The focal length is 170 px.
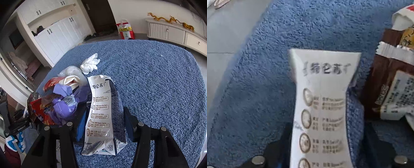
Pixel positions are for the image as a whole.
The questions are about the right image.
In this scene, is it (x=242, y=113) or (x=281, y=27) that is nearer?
(x=242, y=113)

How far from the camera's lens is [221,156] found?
125 mm

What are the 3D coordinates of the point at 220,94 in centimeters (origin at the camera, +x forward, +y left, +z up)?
(16.2, 9.4, -1.1)

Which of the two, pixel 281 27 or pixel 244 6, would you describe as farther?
pixel 244 6

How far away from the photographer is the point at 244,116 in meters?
0.144

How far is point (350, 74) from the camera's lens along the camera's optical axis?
0.112 meters

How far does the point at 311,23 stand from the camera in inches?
8.07

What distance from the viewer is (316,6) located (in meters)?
0.227

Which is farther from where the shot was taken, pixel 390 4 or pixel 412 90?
pixel 390 4

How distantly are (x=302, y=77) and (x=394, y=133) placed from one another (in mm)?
80

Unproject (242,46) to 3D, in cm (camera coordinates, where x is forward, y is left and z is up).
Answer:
(20.1, 8.5, 4.6)

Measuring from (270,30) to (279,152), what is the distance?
164mm

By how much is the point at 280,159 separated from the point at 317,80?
54 mm

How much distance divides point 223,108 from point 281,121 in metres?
0.064

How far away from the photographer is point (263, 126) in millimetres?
136

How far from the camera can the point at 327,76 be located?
11.3 centimetres

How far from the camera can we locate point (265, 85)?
160 millimetres
